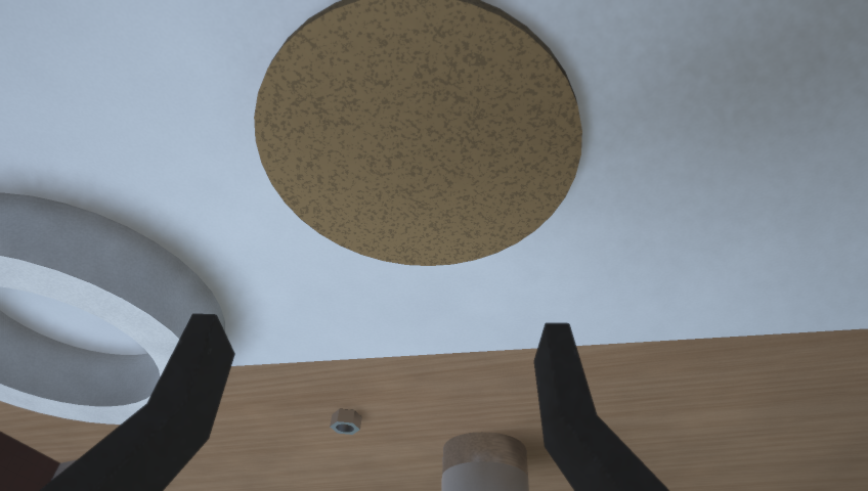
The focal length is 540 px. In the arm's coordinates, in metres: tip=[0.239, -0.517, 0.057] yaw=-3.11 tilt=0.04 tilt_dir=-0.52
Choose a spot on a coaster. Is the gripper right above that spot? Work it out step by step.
Coaster: pixel (419, 129)
Where the gripper would land: (404, 182)
Offset right in the picture ~ 0.004 m
Offset up in the picture ~ 0.018 m
Picture right, in the arm's axes = (cos(yaw), sin(yaw)) = (cos(-3.11), sin(-3.11)) = (-1.000, -0.032)
Picture up, in the arm's axes = (-sin(yaw), cos(yaw)) = (0.032, -1.000)
Move = offset right * picture right + offset up * picture up = 0.004 * (-1.000, -0.032) + 0.018 * (0.032, -1.000) = (-0.003, -0.018) m
Target = tip + move = (0.239, -0.517) + (-0.003, -0.018) = (0.236, -0.535) m
Length of the move = sqrt((-0.003)**2 + (-0.018)**2) = 0.018 m
Lined up (within 0.02 m)? 0.018 < 0.02, so yes
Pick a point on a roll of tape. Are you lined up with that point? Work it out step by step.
Roll of tape: pixel (100, 285)
Where the gripper would land: (404, 182)
Offset right in the picture ~ -0.089 m
Offset up in the picture ~ -0.029 m
Picture right, in the arm's axes = (cos(yaw), sin(yaw)) = (cos(-3.11), sin(-3.11)) = (-1.000, -0.032)
Picture up, in the arm's axes = (-sin(yaw), cos(yaw)) = (0.032, -1.000)
Move = offset right * picture right + offset up * picture up = -0.089 * (-1.000, -0.032) + (-0.029) * (0.032, -1.000) = (0.088, 0.032) m
Target = tip + move = (0.239, -0.517) + (0.088, 0.032) = (0.327, -0.485) m
Length of the move = sqrt(0.088**2 + 0.032**2) = 0.094 m
Lined up (within 0.02 m)? 0.094 >= 0.02, so no
